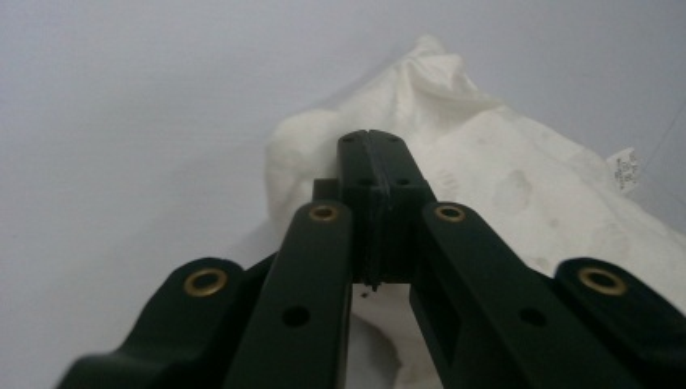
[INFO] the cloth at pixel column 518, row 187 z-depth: 13.0cm
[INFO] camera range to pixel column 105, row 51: 14.7cm
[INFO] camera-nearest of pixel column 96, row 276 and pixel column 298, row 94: pixel column 96, row 276
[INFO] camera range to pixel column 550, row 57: 21.5cm
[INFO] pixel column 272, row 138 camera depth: 12.5cm
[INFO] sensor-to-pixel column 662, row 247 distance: 12.2cm
